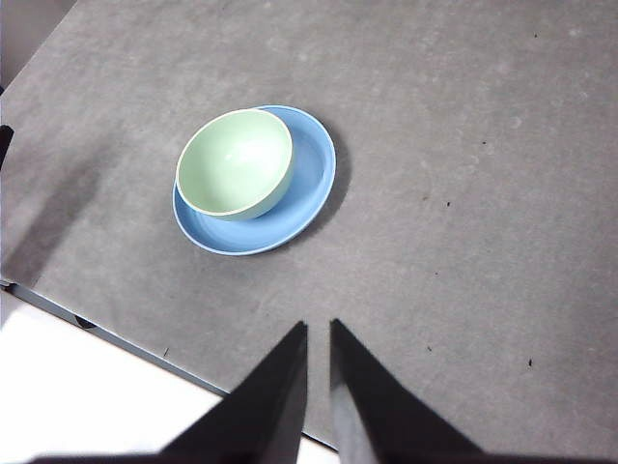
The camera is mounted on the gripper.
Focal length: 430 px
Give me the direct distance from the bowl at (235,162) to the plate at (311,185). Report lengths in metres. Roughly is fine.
0.10 m.

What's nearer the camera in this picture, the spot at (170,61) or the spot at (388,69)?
The spot at (388,69).

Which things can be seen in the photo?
A bowl, a plate, a tabletop and two dark gripper fingers are in view.

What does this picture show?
A pale green bowl sits tilted on a blue plate on a dark grey surface, with dark gripper fingers at the bottom edge.

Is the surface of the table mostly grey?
Yes, it is.

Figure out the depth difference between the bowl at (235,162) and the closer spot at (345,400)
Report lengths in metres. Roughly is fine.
0.43 m.

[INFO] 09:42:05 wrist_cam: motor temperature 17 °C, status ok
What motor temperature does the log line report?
The log line reports a motor temperature of 17 °C.

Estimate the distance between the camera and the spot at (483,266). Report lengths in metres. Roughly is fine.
0.41 m.

